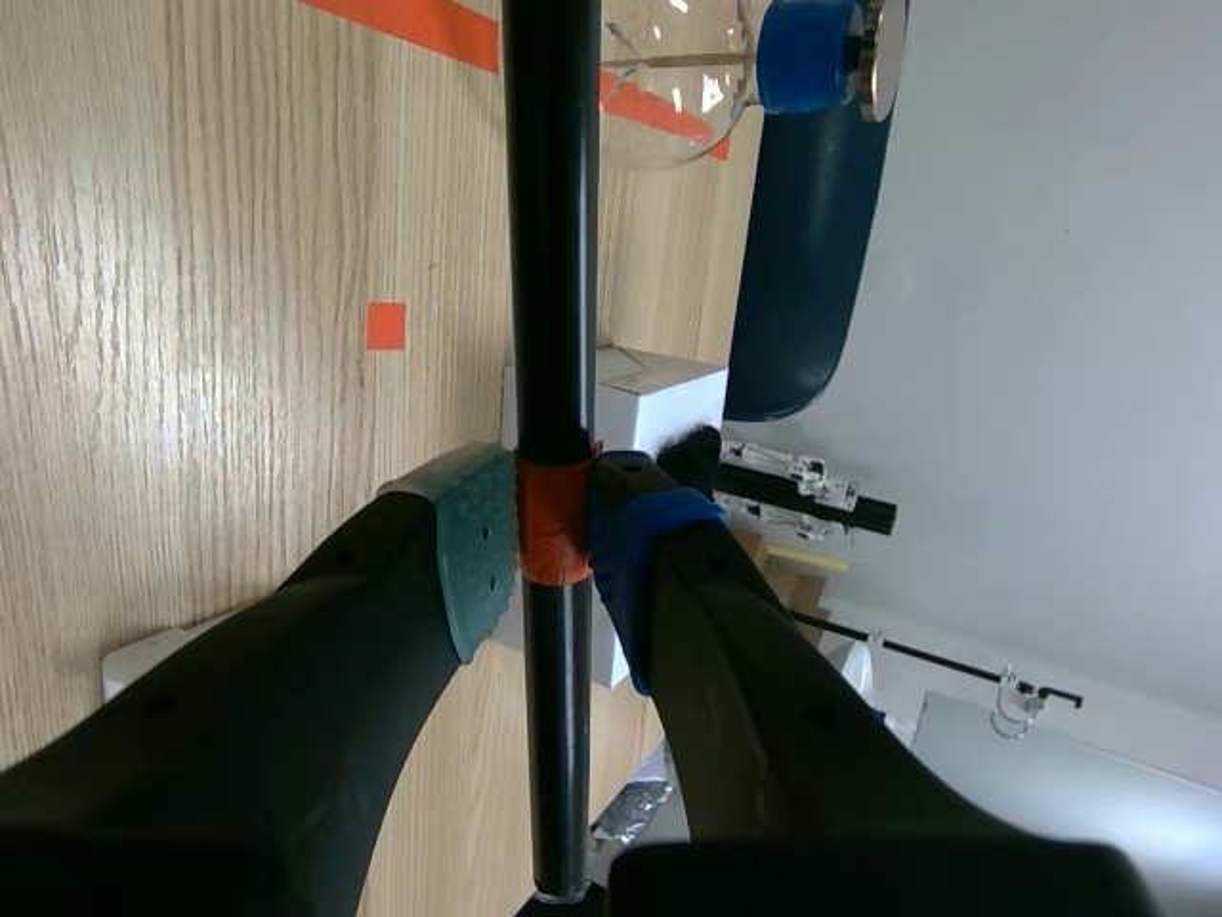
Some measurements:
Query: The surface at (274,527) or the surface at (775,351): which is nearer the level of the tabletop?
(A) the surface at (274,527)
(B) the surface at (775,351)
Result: A
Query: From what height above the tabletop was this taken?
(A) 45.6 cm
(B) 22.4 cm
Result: B
